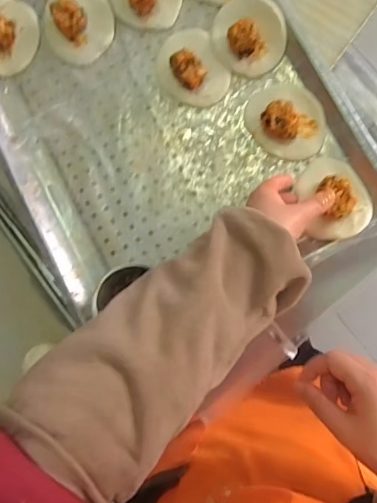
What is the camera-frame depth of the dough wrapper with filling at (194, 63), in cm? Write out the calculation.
Opposite edges: (194, 28), (194, 107)
Real size across the view: about 9.4 cm
Size in pixels = 107 - 28 = 79 px
Focal length: about 420 px
Distance = focal length * real size / size in pixels = 420 * 9.4 / 79 = 50.0 cm
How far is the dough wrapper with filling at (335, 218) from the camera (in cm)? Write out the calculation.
Opposite edges: (330, 157), (330, 241)
Real size across the view: about 9.6 cm
Size in pixels = 241 - 157 = 84 px
Distance = focal length * real size / size in pixels = 420 * 9.6 / 84 = 48.0 cm
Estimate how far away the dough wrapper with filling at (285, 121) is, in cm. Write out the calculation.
Opposite edges: (244, 121), (325, 122)
Real size across the view: about 9.5 cm
Size in pixels = sqrt((325 - 244)^2 + (122 - 121)^2) = 81 px
Distance = focal length * real size / size in pixels = 420 * 9.5 / 81 = 49.3 cm
